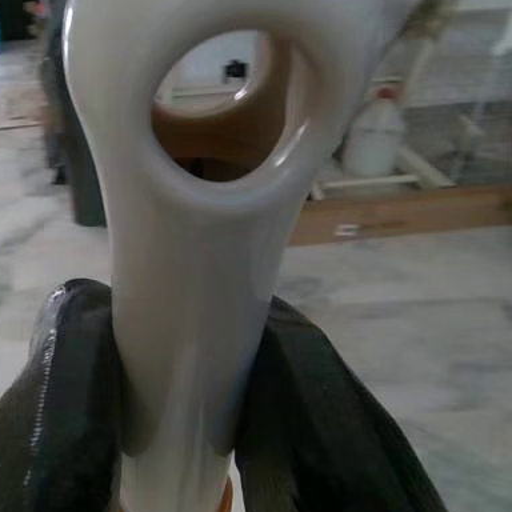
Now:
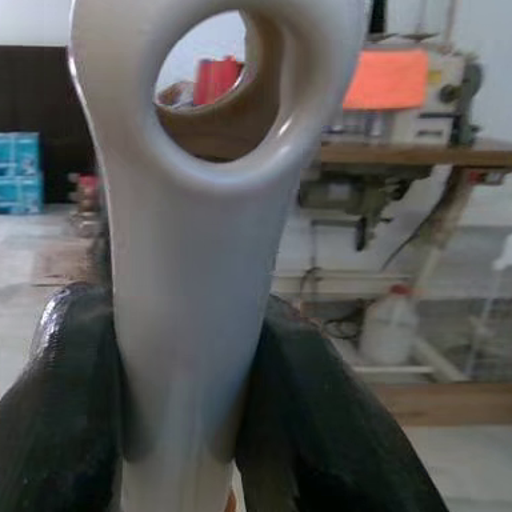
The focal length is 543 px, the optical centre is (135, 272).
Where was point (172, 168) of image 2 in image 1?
moved
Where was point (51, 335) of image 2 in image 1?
on the gripper
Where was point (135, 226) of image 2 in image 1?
moved
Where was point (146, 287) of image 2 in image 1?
moved
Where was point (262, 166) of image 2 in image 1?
moved
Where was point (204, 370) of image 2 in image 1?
moved
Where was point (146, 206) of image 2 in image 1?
moved
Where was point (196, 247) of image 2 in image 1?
moved
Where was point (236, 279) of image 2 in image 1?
moved
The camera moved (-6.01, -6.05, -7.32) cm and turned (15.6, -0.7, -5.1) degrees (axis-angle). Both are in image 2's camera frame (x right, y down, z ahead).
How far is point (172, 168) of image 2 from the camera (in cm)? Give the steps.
In image 1: it moved, so can't triangulate
Depth by eye ≈ 5.7 cm
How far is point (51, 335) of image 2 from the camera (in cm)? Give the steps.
In image 1: it moves with the camera, so can't triangulate
Depth by eye ≈ 7.7 cm
